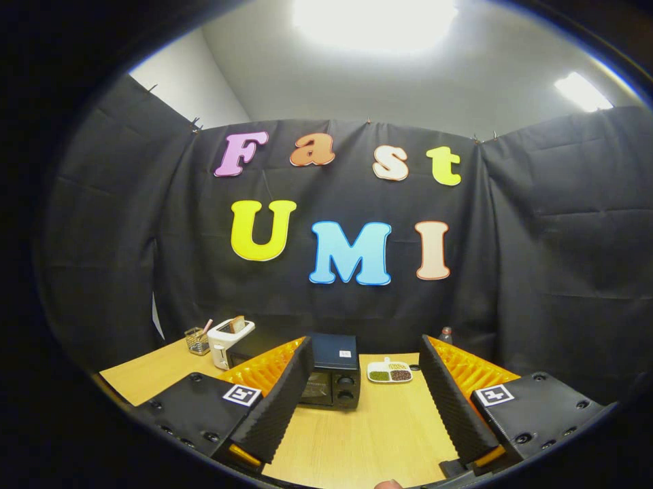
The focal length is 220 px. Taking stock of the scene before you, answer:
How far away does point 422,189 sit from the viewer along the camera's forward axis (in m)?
0.991

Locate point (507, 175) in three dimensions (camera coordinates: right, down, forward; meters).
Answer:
(0.846, -0.409, 0.769)

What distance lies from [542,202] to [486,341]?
77.4 centimetres

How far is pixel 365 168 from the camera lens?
1.026 metres

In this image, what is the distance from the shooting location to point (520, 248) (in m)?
0.659

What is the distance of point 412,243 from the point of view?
0.956m

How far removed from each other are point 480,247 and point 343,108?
6.234 feet

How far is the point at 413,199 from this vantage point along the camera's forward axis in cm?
98.6

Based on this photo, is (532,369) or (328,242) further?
(328,242)

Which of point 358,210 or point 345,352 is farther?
point 358,210

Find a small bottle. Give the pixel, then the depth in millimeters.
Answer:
(446,334), 599 millimeters

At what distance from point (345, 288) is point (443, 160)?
3.028 ft

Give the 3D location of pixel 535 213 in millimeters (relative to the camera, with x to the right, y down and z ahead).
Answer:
(815, -160, 588)

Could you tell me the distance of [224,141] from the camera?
1098 millimetres

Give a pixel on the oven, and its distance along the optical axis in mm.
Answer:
(332,372), 429 mm

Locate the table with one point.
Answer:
(373, 435)

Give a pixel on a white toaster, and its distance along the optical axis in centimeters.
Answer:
(229, 337), 62.2 centimeters

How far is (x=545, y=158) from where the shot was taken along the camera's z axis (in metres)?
0.513

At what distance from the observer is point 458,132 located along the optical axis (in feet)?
3.624

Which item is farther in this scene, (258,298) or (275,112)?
(275,112)

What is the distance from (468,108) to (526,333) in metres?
2.046

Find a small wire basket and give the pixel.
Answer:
[196, 341]
